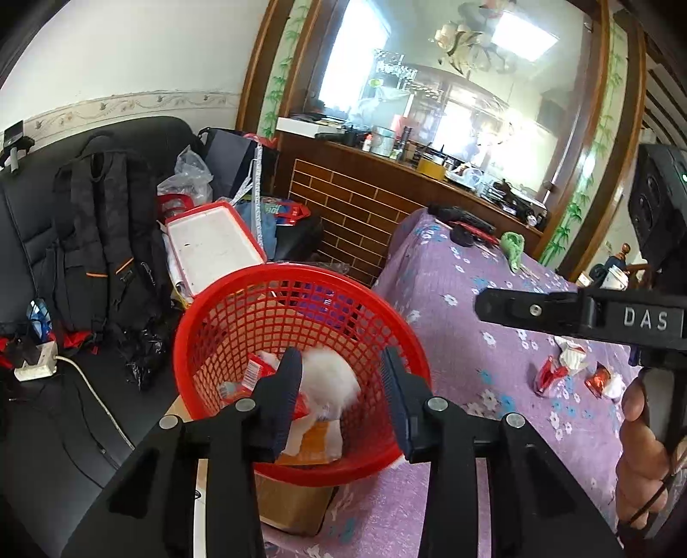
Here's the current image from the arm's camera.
<question>The purple tablecloth at x=451, y=326 is how far from the white crumpled wad at x=331, y=382?</question>
<answer>17.5 centimeters.</answer>
<question>What depth does the camera see the white crumpled wad at x=331, y=382 at?</question>
<answer>24.3 centimeters.</answer>
<question>Is the purple tablecloth at x=451, y=326 more remote from the camera than the brick-fronted counter at x=365, y=206?</question>
<answer>Nope.</answer>
